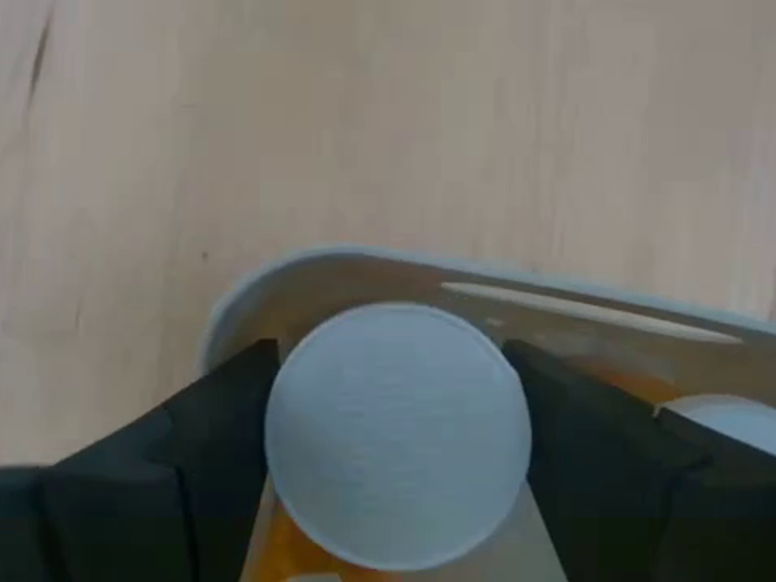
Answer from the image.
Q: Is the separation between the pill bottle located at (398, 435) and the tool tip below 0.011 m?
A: No
